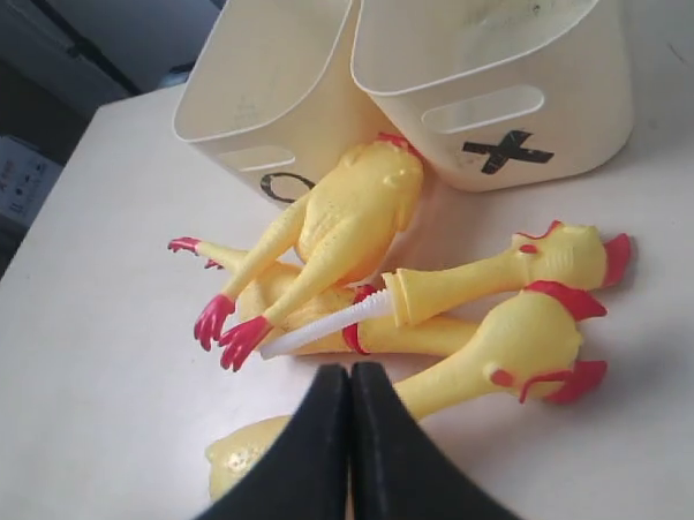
Work out how far the gripper fingertips are from the rubber chicken at pixel (342, 225).
[A] 45 centimeters
[B] 31 centimeters
[B] 31 centimeters

